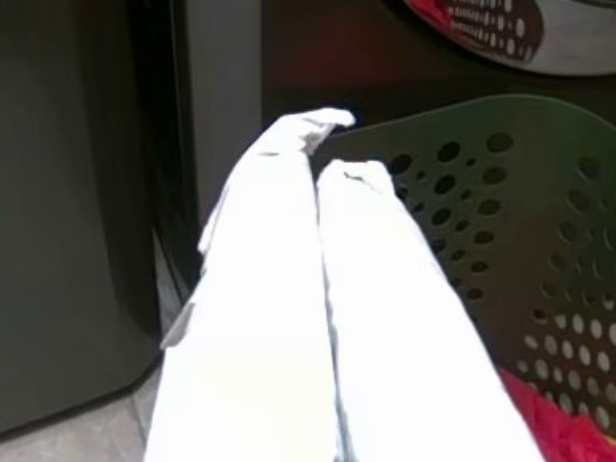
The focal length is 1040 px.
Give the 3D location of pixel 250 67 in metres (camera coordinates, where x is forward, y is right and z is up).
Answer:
(0.702, -0.041, 0.111)

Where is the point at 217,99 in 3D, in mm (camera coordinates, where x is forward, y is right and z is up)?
(725, -66, 93)

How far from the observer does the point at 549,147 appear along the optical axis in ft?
2.518

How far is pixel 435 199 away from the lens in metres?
0.787

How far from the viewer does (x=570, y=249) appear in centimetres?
79.5

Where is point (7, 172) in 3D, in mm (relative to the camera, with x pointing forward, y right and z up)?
(693, -207, 40)

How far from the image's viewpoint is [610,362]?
77.8 cm

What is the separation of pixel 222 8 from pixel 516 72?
0.735 feet

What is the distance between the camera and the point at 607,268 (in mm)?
761

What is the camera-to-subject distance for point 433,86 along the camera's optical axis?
751mm

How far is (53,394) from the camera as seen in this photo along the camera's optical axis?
0.862 meters

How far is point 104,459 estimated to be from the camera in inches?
34.60

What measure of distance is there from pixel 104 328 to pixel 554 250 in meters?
0.362

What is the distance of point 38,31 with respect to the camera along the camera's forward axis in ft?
2.081
